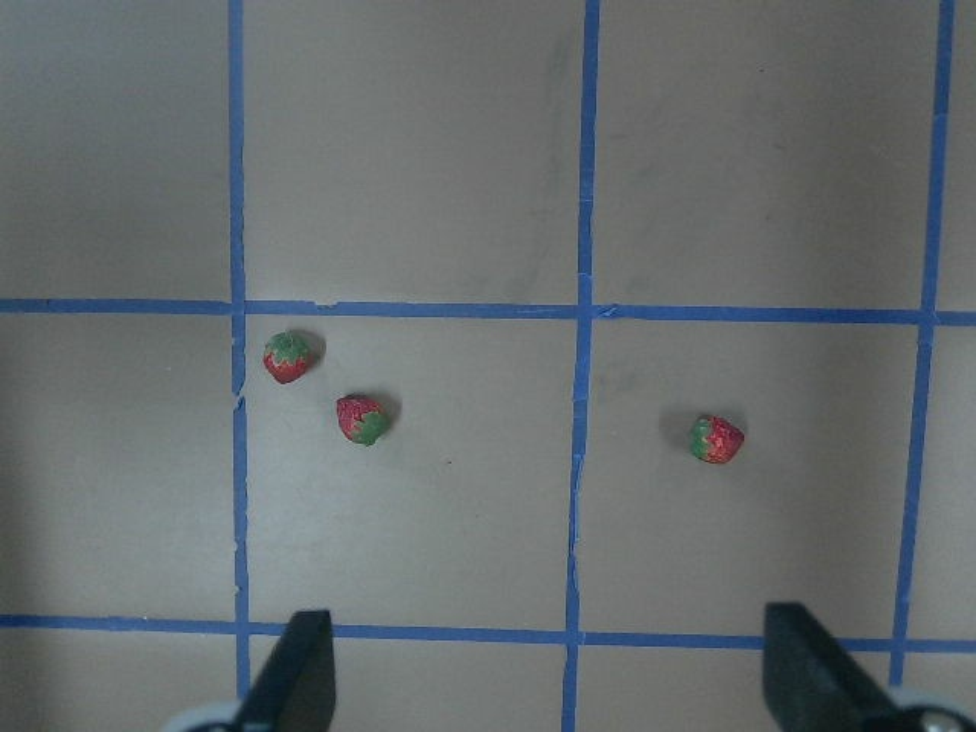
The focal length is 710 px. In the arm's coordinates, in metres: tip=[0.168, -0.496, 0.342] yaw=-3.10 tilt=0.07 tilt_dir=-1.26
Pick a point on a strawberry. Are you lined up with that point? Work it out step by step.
Strawberry: at (363, 420)
Where the gripper would land: (522, 432)
Gap right in the picture ≈ -0.106 m
Gap up in the picture ≈ 0.014 m
Picture right, in the arm's axes = (cos(yaw), sin(yaw)) = (cos(-3.10), sin(-3.10)) = (-0.999, -0.042)
Picture up, in the arm's axes = (-sin(yaw), cos(yaw)) = (0.042, -0.999)
Move = gap right × picture right + gap up × picture up = -0.106 × (-0.999, -0.042) + 0.014 × (0.042, -0.999) = (0.106, -0.010) m
Target = tip + move = (0.168, -0.496) + (0.106, -0.010) = (0.274, -0.506) m
Distance to move = √(0.106² + (-0.010)²) = 0.106 m
Lined up (within 0.02 m)? 0.106 ≥ 0.02, so no
